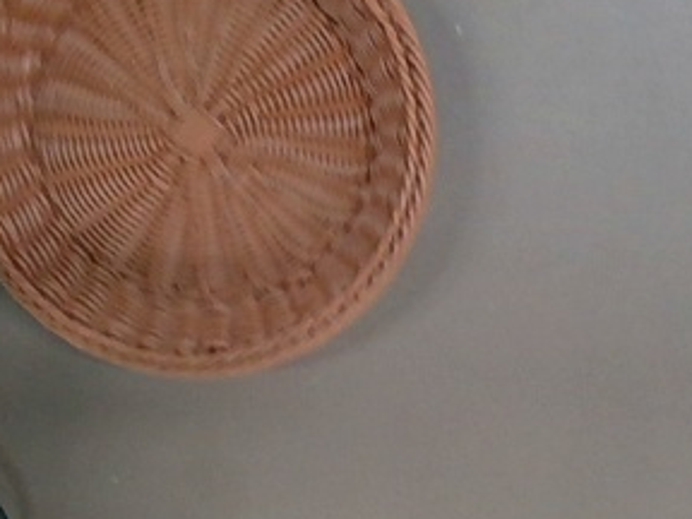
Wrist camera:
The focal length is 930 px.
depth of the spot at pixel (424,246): 61.4 centimetres
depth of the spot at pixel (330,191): 59.3 centimetres
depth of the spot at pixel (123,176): 59.7 centimetres
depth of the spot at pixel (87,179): 59.8 centimetres
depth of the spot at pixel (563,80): 59.1 centimetres
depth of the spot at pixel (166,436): 64.5 centimetres
